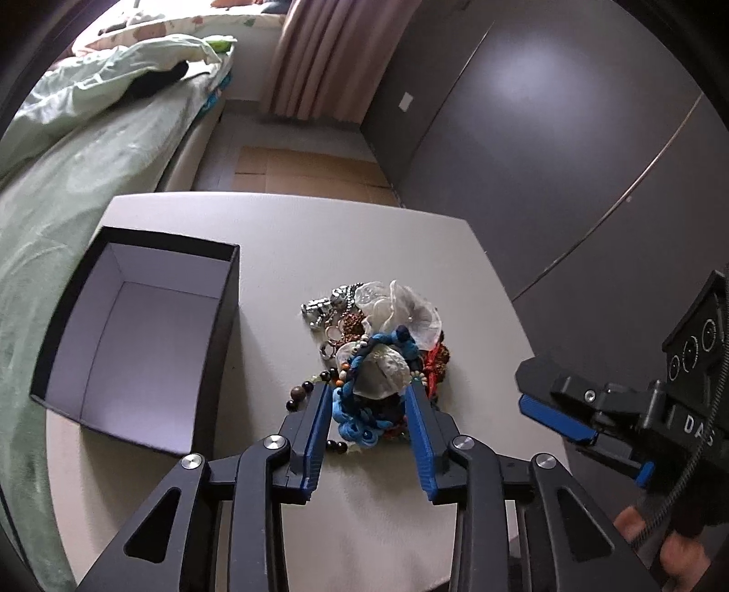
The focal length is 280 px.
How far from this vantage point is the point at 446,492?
2.50 inches

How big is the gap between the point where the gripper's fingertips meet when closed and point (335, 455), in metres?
0.06

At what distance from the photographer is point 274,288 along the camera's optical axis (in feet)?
0.67

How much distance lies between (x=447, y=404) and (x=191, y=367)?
185mm

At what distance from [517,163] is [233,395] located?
78.8cm

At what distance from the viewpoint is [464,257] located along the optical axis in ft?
1.00

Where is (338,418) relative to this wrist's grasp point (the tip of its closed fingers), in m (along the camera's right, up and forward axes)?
(-0.015, -0.020, 0.014)

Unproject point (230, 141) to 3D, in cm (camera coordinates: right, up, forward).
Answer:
(-62.4, 80.2, 99.5)

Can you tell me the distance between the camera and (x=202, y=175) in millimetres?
832

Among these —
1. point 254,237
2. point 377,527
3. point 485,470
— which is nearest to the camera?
point 485,470

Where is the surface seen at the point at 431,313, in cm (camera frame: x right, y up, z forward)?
(5.0, 0.3, 21.4)

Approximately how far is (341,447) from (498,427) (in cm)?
13.7

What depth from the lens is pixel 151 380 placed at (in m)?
0.13

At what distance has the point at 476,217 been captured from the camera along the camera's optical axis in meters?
0.75

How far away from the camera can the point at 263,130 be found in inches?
44.18

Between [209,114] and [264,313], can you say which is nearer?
[264,313]

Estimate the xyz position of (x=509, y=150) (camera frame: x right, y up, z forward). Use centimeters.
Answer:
(39.1, 45.3, 59.7)

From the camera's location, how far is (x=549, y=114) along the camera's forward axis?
45.0 centimetres

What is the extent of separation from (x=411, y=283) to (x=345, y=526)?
20.6cm

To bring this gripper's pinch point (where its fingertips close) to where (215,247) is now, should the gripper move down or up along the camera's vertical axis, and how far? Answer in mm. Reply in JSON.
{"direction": "up", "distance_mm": 73}

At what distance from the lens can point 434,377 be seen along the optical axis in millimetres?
182

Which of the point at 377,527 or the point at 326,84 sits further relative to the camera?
the point at 326,84

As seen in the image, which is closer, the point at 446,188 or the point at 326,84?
the point at 446,188

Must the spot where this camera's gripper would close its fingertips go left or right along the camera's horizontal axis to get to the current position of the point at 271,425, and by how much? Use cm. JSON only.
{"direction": "left", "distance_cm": 5.7}

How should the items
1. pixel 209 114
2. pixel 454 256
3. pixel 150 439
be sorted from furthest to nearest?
pixel 209 114 > pixel 454 256 > pixel 150 439

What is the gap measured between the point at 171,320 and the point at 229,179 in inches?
37.59

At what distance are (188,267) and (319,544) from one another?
7.33 inches
